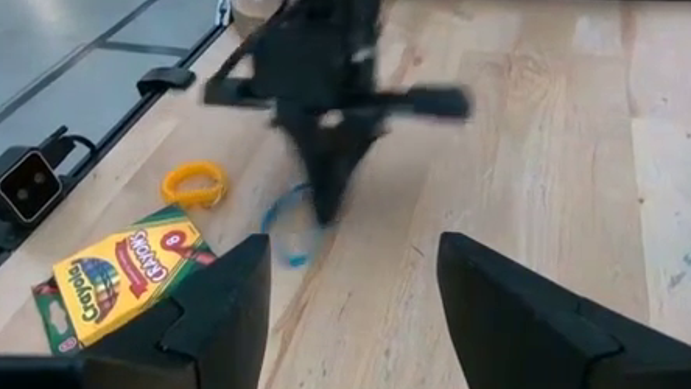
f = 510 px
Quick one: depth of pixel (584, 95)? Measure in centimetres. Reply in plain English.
Measured from the camera, pixel (584, 95) is 44.4 cm away.
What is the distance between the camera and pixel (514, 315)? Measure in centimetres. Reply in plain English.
Pixel (514, 315) has a depth from the camera of 7.7 cm.
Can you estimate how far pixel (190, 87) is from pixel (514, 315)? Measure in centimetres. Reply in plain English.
Pixel (514, 315) and pixel (190, 87) sit about 49.0 cm from each other.
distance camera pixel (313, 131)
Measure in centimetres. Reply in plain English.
Seen from the camera, pixel (313, 131) lies at a depth of 32.7 cm.
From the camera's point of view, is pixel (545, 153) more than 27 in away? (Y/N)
N.
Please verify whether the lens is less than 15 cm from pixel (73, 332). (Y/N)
N.
